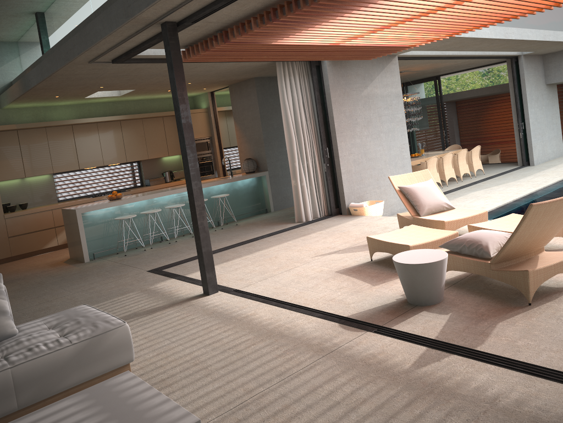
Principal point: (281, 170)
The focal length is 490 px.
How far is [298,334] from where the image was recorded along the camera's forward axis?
12.8 feet

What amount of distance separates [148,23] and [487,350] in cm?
429

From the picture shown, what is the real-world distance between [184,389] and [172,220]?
228 inches

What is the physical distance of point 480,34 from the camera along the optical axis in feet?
31.3

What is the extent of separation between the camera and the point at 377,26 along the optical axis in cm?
608

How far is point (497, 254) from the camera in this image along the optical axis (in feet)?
13.3

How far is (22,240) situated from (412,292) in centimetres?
799

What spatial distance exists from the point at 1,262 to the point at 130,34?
6.08 metres

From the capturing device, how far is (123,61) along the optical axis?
21.7 feet

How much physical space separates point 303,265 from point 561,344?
10.7ft

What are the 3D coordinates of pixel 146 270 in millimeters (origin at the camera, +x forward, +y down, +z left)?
(6867, 1412, 1908)

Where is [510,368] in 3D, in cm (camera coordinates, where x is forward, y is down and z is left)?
(295, 120, -139)

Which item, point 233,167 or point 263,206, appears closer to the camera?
point 263,206

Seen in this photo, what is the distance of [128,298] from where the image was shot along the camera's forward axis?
560cm

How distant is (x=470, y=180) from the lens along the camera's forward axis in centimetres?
1301

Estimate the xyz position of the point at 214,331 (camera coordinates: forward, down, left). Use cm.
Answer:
(423, 139, 58)

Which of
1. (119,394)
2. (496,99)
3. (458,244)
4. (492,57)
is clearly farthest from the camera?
(496,99)

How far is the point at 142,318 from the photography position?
484 cm

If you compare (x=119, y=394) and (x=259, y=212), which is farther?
(x=259, y=212)

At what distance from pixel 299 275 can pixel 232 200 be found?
4795 mm

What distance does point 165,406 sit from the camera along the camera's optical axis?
8.52ft

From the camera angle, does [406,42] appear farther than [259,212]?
No

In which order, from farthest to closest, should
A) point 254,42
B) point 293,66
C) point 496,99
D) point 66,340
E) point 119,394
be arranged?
point 496,99
point 293,66
point 254,42
point 66,340
point 119,394
